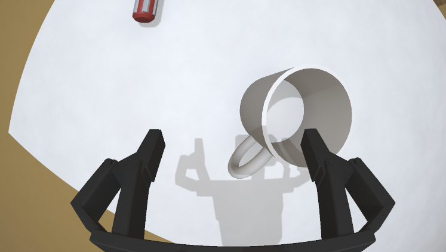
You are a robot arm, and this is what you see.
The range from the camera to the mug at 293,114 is 224 mm.
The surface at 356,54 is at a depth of 225 mm.
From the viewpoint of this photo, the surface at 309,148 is 105 mm away.
